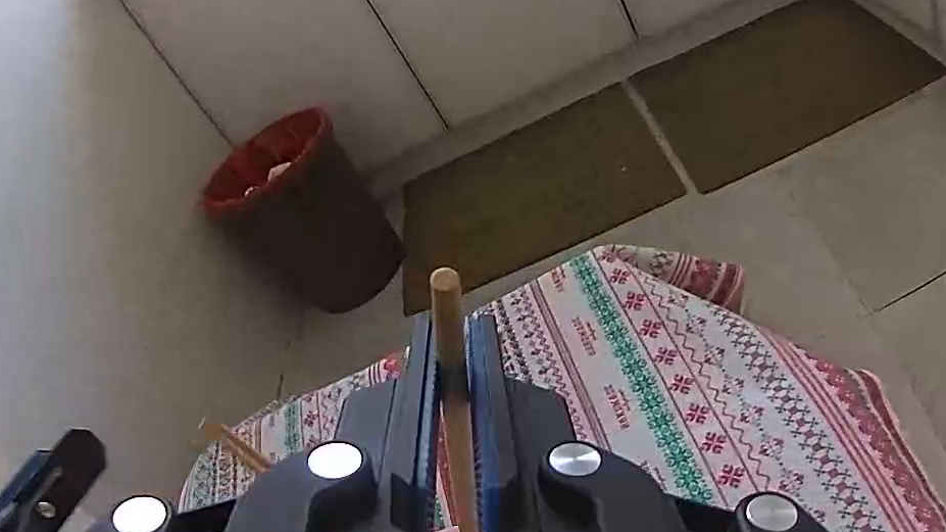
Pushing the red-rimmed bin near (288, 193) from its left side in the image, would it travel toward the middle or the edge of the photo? the middle
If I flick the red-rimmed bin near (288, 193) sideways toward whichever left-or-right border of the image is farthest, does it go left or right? right
